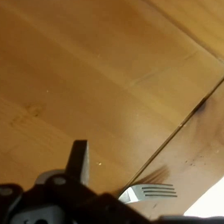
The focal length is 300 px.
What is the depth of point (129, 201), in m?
0.339
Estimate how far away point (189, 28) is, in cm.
27.1
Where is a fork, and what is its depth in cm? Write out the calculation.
Location: (151, 192)
Edges: (120, 195), (174, 188)
Apparent span = √((174 - 120)² + (195 - 188)²) = 54 px
True span ≈ 6.1 cm
Distance from the camera = focal length × true span / apparent span = 300 × 6.1 / 54 = 33.9 cm
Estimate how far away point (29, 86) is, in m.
0.293
